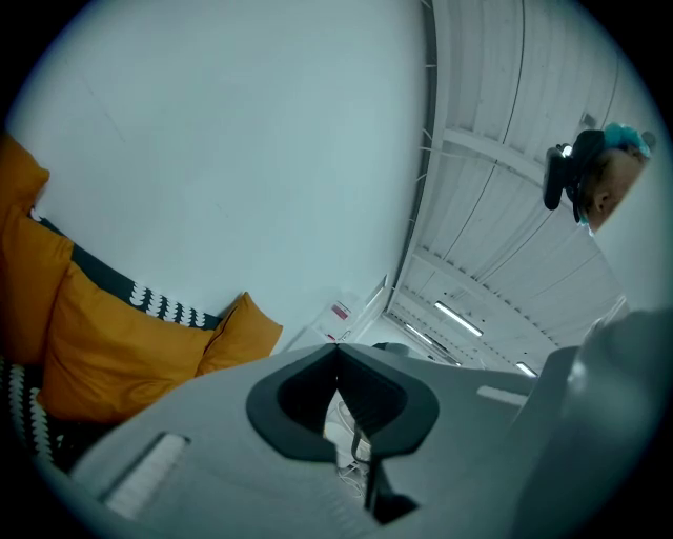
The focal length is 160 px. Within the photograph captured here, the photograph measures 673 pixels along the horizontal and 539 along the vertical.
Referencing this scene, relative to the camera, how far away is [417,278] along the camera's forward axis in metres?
3.540

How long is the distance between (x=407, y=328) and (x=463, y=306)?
3.237m

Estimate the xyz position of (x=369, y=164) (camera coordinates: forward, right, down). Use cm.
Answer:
(93.4, 22.9, -69.9)

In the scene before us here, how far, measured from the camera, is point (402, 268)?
3.541m

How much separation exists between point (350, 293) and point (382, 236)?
75.2 cm

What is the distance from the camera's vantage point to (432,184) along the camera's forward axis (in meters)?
1.505

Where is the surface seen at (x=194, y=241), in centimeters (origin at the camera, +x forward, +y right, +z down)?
(44.3, -49.5, -9.7)

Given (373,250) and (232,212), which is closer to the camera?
(232,212)

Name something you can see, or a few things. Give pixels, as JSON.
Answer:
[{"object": "thin dark strap", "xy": [355, 446]}]

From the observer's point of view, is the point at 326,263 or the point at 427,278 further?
the point at 427,278

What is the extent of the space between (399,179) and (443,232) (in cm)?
137.2

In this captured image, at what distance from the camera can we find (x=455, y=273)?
2518 mm

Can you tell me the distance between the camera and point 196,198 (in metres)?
0.380

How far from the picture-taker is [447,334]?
429.8cm

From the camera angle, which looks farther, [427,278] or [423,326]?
[423,326]

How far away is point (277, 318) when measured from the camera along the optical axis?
1.077 m

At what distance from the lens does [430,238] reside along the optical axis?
244.3 centimetres

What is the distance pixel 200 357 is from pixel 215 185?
0.648 m
